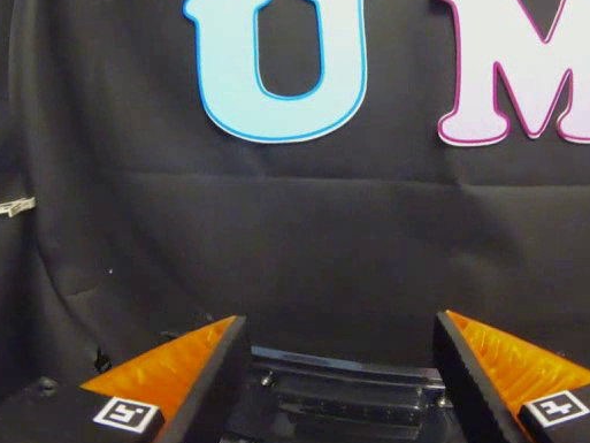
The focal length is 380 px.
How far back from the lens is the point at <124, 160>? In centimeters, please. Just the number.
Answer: 65.7
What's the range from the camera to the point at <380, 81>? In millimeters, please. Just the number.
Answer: 511
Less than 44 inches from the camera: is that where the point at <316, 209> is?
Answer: yes
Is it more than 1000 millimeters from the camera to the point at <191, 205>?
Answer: no
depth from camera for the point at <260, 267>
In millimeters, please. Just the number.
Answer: 664
